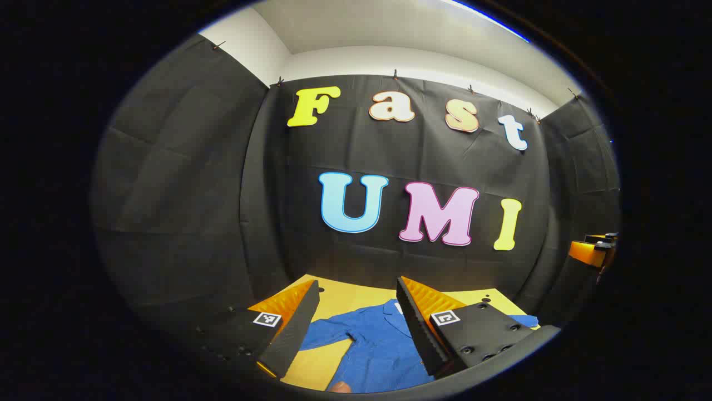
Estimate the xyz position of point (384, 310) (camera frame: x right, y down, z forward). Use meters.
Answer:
(0.115, 0.499, 0.609)

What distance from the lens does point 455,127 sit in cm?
74.5

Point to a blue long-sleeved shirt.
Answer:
[378,345]

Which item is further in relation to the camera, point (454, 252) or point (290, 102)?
point (290, 102)

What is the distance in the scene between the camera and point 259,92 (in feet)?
2.72

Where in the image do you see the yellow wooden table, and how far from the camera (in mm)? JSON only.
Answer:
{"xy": [345, 298], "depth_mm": 714}

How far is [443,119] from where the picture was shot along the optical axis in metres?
0.76

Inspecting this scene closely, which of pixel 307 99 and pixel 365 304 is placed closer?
pixel 365 304

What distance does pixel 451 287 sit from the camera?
75.8 centimetres

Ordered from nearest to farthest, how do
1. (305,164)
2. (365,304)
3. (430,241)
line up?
(365,304), (430,241), (305,164)

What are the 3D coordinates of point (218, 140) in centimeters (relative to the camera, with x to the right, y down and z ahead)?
(-71.1, -37.5, 65.6)

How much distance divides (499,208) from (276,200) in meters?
1.22

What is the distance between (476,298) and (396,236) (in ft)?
1.98

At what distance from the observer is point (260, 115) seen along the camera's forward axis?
0.87 metres

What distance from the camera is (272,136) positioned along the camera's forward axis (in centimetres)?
91.6

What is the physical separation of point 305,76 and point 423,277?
1.65 metres

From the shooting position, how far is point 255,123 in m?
0.86

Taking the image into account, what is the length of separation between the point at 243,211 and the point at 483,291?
57.66 inches

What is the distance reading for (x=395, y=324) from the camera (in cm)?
49.5
